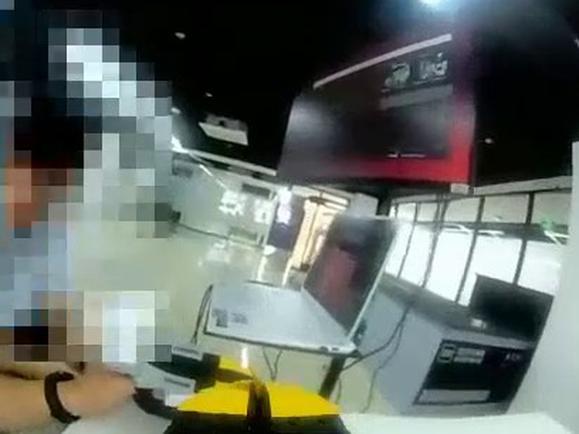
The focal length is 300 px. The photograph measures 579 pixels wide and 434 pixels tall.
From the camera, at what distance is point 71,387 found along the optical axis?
0.231 m

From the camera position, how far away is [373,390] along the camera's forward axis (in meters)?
2.135

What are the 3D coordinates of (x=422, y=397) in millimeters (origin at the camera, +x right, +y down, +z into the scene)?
(1015, 1285, 1737)

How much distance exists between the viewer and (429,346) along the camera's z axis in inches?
71.52

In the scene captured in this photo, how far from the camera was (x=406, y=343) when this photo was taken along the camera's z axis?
207.9 cm

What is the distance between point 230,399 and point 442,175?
0.420m

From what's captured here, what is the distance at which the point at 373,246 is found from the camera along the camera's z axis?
55.3cm

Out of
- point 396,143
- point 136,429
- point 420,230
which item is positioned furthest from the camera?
point 420,230

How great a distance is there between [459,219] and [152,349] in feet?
15.285

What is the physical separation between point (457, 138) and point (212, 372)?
458 mm

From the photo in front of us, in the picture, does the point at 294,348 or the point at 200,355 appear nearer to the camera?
the point at 200,355

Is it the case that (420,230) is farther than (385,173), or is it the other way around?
(420,230)

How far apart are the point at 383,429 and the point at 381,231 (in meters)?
0.380

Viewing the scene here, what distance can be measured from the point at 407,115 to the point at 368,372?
248.8 cm

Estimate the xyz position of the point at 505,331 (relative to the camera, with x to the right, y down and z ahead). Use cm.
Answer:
(201.3, 97.2, 204.7)

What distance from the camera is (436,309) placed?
2.404 m

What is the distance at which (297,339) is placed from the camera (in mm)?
484

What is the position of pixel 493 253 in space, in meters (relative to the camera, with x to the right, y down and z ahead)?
(2.682, 0.410, 3.226)

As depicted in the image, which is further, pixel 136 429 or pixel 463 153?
pixel 463 153

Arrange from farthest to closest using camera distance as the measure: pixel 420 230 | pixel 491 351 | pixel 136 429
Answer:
pixel 420 230 > pixel 491 351 > pixel 136 429

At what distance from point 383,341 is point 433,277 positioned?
7.221 ft

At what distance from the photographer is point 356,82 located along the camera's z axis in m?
0.614

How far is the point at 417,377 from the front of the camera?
1.787m
